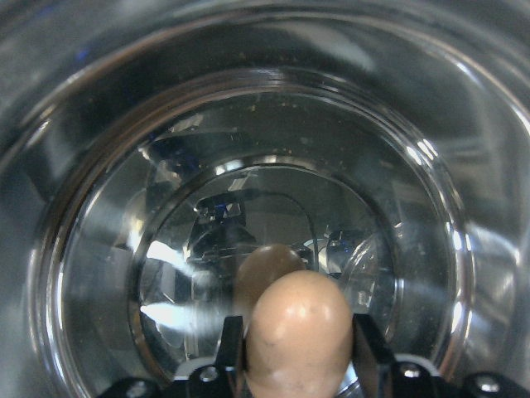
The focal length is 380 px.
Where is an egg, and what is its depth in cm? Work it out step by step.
Pixel: (299, 340)
Edge pixels: (247, 334), (352, 334)
Size in the image = 352 - 247 = 105 px
True size: about 3.8 cm
Depth = focal length * true size / size in the image = 380 * 3.8 / 105 = 13.8 cm
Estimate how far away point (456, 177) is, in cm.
17.6
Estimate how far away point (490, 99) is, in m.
0.136
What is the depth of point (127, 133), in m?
0.161
